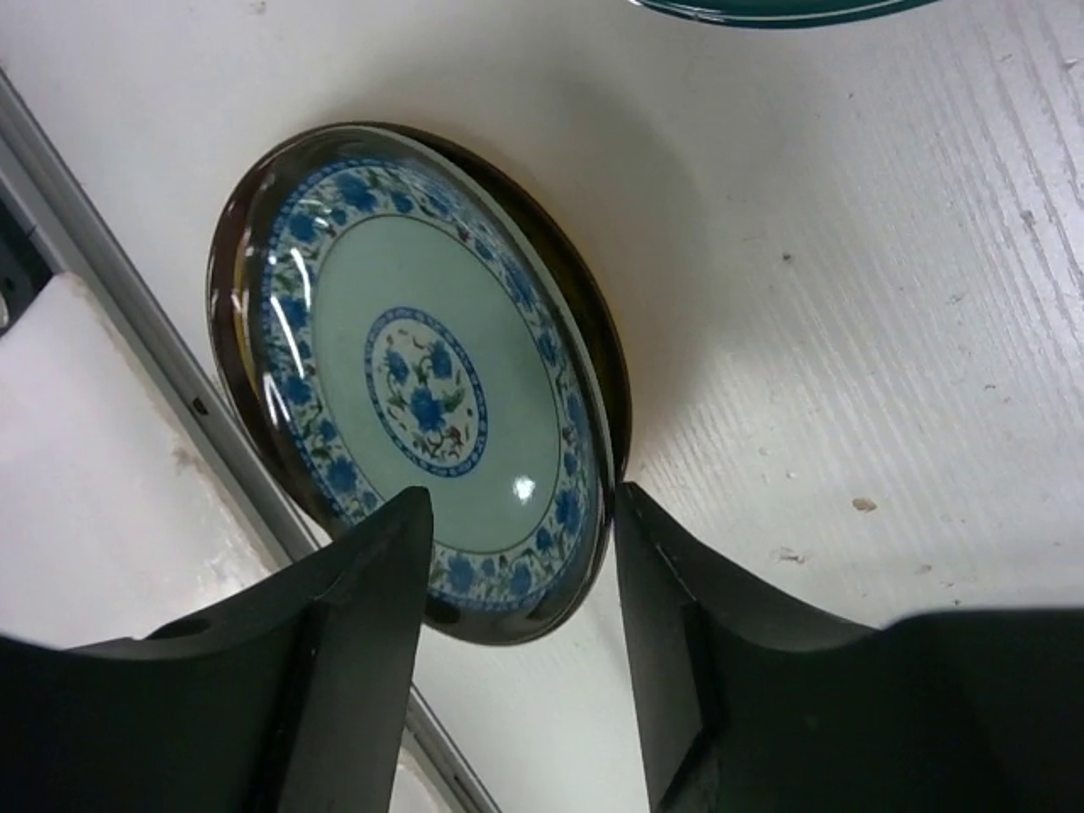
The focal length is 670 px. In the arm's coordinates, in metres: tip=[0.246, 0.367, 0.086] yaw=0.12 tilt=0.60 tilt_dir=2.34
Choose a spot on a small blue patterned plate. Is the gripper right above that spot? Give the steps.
Small blue patterned plate: at (419, 354)
Where the gripper would land: (572, 440)
Error right in the image ~ -0.055 m
Error up in the image ~ 0.013 m
Image right, in the arm's axes = (cos(yaw), sin(yaw)) = (cos(0.12), sin(0.12)) = (0.993, 0.120)
Image up, in the arm's axes = (-sin(yaw), cos(yaw)) = (-0.120, 0.993)
Move = error right * image right + error up * image up = -0.055 * (0.993, 0.120) + 0.013 * (-0.120, 0.993) = (-0.056, 0.006) m
New position = tip + move = (0.246, 0.367) + (-0.056, 0.006) = (0.190, 0.373) m
Distance to move = sqrt((-0.056)**2 + 0.006**2) = 0.056 m
Lined up (within 0.02 m)? 0.056 >= 0.02, so no
